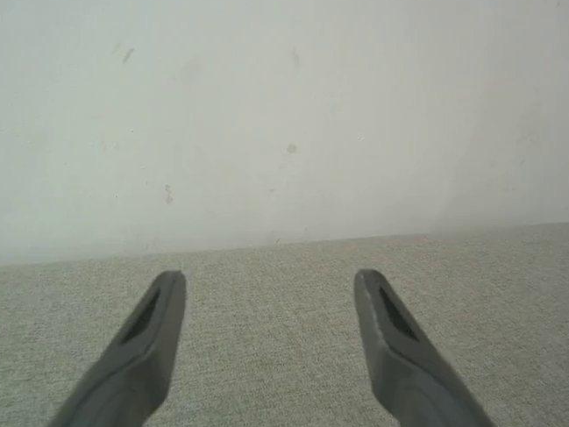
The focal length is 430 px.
Q1. I need the actual distance from pixel <482, 374> to the white wall at pixel <253, 75>, not the on-screen one.
A1. about 0.310 meters

Q2. Relative to the camera, is the white wall at pixel <253, 75> farther off than the cushion at pixel <270, 408>?
A2. yes

Q3. In this image, is pixel <482, 374> over 0.14 meters away from the camera?
A3. yes

Q4. Checking: how far is pixel <451, 196> from my camera right now?
A4. about 0.555 meters

Q5. depth of pixel <47, 68>
A5. about 0.354 meters

